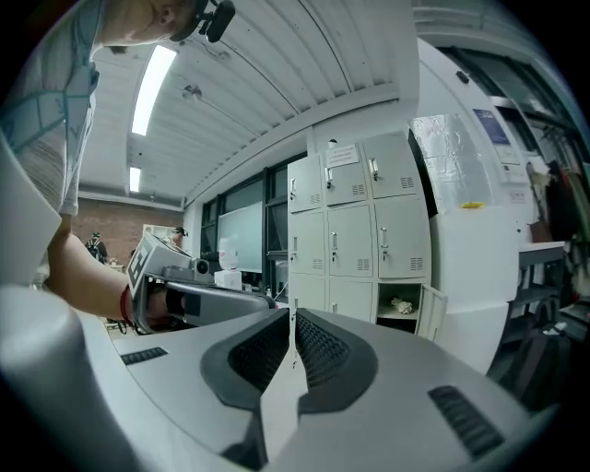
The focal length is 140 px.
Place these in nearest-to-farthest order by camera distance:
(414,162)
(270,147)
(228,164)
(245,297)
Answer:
(245,297)
(414,162)
(270,147)
(228,164)

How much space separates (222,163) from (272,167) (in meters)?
0.97

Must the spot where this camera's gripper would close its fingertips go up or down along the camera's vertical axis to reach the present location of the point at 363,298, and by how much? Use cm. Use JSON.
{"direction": "down", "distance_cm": 29.1}

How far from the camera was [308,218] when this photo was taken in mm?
923

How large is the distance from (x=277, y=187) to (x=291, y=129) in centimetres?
84.2

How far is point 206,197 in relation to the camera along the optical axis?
2.84m

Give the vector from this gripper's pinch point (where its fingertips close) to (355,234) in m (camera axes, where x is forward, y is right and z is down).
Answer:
(0.655, 0.357, -0.068)

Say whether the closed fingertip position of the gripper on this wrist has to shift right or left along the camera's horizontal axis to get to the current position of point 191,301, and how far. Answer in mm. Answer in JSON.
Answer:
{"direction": "left", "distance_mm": 81}

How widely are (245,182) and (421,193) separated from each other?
2544 mm

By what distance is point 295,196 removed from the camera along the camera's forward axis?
38.52 inches

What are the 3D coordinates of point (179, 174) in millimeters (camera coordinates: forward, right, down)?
(2169, -2266, -1238)

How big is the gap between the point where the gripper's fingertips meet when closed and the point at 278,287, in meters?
1.86

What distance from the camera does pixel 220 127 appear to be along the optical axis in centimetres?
145.6

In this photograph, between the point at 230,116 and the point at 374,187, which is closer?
the point at 374,187

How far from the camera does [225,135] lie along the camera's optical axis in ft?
5.25

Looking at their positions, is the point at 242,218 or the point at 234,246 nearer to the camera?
the point at 234,246

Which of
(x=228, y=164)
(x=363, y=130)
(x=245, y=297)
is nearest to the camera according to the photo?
(x=245, y=297)

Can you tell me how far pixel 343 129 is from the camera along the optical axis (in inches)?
49.90

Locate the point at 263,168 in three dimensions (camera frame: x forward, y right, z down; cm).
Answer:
(212.8, -50.6, -113.2)

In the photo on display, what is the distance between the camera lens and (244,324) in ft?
0.25

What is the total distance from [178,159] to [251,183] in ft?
4.53

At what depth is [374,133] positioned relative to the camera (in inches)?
43.22

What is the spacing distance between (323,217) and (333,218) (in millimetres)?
67

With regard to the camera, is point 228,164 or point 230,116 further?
point 228,164

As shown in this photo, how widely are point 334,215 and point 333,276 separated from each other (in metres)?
0.37

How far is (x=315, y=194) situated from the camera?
90.1cm

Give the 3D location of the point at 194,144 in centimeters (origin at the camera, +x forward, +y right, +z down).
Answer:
(160.6, -148.5, -139.6)
